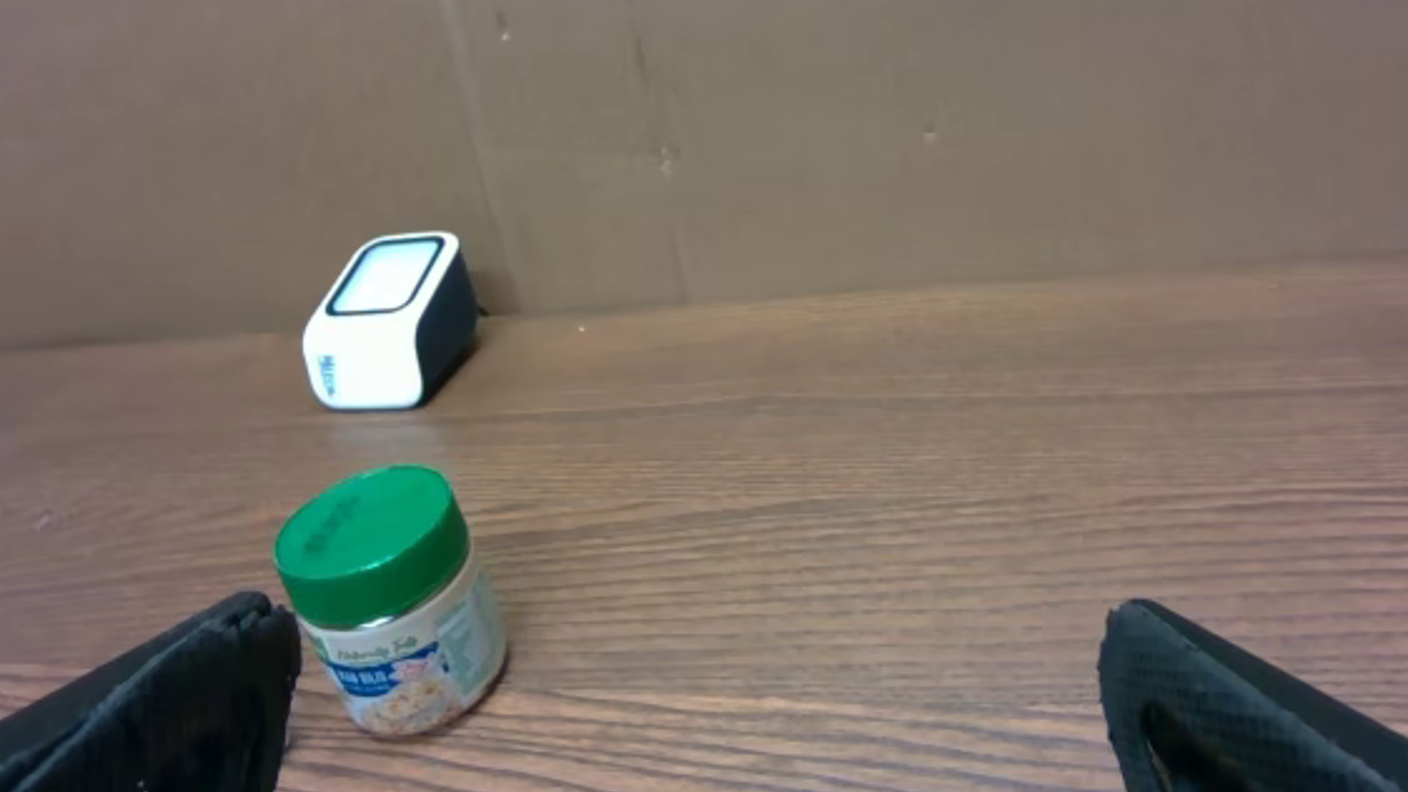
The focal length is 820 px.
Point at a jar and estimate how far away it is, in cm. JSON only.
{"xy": [379, 567], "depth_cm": 27.9}
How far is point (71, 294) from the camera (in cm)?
80.3
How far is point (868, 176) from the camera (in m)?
0.589
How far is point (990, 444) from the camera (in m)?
0.425
